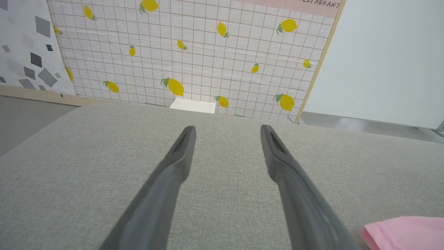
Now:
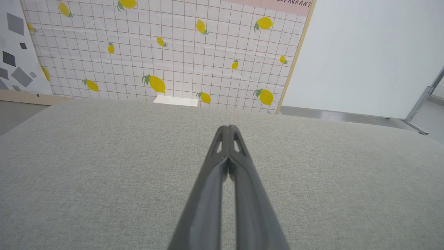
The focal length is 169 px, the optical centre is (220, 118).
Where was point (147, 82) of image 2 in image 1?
[166, 85]
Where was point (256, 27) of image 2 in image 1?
[280, 30]
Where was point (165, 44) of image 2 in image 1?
[186, 47]
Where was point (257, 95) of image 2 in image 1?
[277, 100]
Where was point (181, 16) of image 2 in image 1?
[203, 18]
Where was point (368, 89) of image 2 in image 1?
[397, 96]
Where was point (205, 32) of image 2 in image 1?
[226, 35]
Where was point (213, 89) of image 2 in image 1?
[231, 93]
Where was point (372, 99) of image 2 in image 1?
[401, 107]
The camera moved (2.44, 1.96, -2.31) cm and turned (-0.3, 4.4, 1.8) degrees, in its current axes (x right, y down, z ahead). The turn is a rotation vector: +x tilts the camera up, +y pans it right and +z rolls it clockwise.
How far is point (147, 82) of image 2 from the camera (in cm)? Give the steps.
Same point in image 1: (166, 85)
Lens distortion: small
Without the rotation = (166, 85) rotated by (0.3, -4.4, -1.8) degrees = (150, 85)
Shift in x = 150 − 147 = 3 px, too small to triangulate
Depth ≈ 87.0 cm
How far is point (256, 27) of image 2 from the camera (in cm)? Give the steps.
Same point in image 1: (280, 30)
Lens distortion: small
Without the rotation = (280, 30) rotated by (0.3, -4.4, -1.8) degrees = (263, 29)
Shift in x = 263 − 256 = 7 px, too small to triangulate
Depth ≈ 75.5 cm
